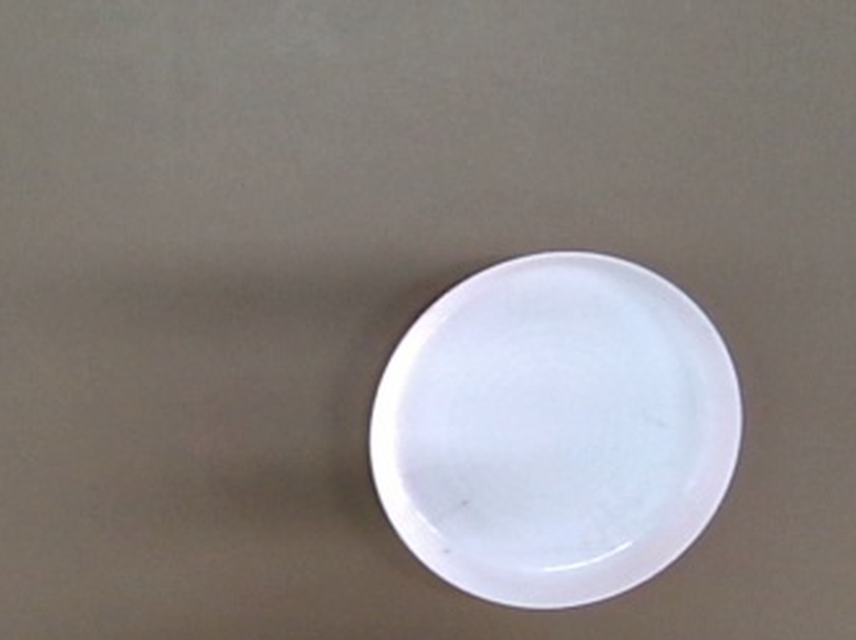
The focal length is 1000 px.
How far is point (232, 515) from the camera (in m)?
0.522
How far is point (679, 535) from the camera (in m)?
0.514
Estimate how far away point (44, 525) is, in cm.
52.0
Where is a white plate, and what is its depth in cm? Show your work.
Pixel: (556, 422)
Opposite edges: (371, 430), (739, 430)
Apparent span = 739 - 371 = 368 px
Actual span: about 18.4 cm
Depth = focal length * actual span / apparent span = 1000 * 18.4 / 368 = 50.0 cm
